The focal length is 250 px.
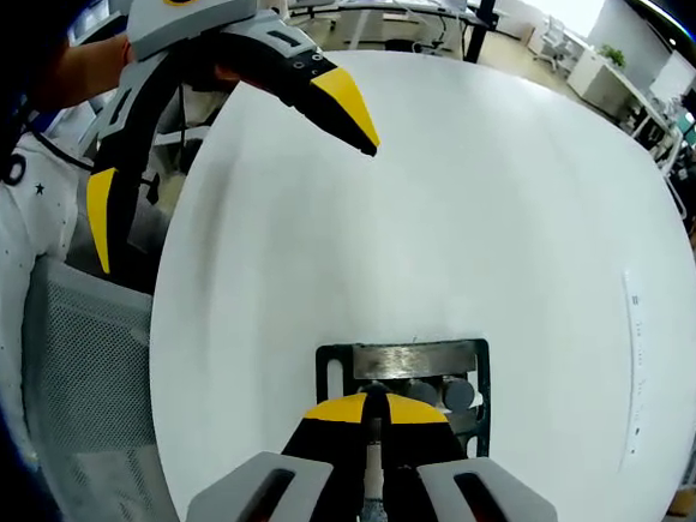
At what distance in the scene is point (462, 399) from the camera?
4.51 inches

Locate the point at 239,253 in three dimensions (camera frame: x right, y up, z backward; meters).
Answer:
(-0.102, 0.008, -0.223)

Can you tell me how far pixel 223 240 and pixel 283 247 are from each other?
0.066 m

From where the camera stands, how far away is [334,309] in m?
0.201

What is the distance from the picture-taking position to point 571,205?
0.229m

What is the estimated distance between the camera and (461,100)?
11.71 inches

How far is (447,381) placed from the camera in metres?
0.132

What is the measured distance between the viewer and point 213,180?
258 millimetres

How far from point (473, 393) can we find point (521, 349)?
10.6cm

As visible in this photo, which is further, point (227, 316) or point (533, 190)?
point (533, 190)

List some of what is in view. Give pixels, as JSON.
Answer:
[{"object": "mesh office chair", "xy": [85, 367]}]

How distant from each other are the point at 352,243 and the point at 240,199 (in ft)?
0.422

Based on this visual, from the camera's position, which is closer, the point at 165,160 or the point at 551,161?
the point at 551,161

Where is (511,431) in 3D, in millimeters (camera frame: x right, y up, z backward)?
(143, -151, -152)

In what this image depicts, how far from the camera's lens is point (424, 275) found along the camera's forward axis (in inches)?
8.17

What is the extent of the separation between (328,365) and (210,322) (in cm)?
11.4

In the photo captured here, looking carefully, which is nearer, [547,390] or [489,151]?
[547,390]

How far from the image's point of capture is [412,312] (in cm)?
19.7
